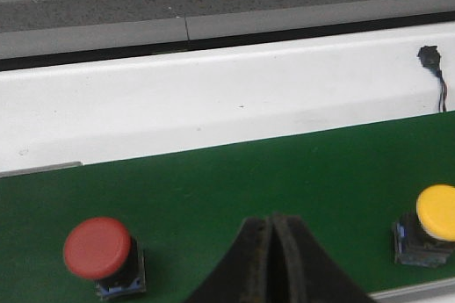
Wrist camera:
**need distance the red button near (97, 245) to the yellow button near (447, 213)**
About 21.7 cm, straight-line.

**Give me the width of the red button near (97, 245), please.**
I'd estimate 3.7 cm.

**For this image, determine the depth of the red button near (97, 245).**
Maybe 26.2 cm.

